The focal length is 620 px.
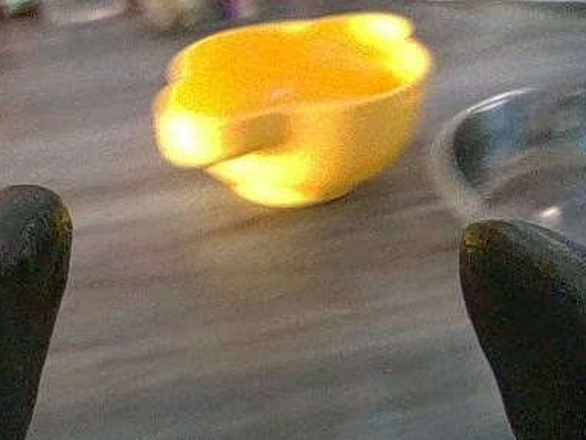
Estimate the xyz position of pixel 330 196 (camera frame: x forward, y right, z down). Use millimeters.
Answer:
(250, 14, -10)

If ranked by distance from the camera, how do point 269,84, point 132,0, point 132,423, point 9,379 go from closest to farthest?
point 9,379 → point 132,423 → point 269,84 → point 132,0

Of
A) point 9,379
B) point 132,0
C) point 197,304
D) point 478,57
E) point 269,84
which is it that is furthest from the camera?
point 132,0

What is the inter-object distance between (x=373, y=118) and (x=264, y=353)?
3.52 inches

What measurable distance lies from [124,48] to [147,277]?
0.885 feet

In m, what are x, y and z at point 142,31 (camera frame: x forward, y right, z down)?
(0.469, -0.118, -0.148)

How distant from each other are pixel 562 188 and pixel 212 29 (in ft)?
0.989

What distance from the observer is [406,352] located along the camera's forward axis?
0.635ft

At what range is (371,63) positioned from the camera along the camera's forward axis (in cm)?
28.9

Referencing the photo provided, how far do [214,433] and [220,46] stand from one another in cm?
17.2

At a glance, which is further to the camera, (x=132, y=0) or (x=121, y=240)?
(x=132, y=0)

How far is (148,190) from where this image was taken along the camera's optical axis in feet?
0.884

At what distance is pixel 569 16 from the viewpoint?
1.594 ft

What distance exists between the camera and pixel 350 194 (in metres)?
0.264

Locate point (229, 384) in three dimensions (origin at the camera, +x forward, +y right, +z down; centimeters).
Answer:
(18.2, -1.9, 4.8)

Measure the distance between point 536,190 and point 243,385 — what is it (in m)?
0.141

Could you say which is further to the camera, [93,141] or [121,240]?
[93,141]

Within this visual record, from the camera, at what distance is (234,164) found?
0.238 meters

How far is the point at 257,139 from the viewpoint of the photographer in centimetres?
21.4

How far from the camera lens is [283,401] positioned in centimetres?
17.8

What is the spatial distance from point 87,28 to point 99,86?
0.130 meters

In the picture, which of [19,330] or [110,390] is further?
[110,390]

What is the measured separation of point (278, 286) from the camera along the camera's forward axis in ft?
0.718
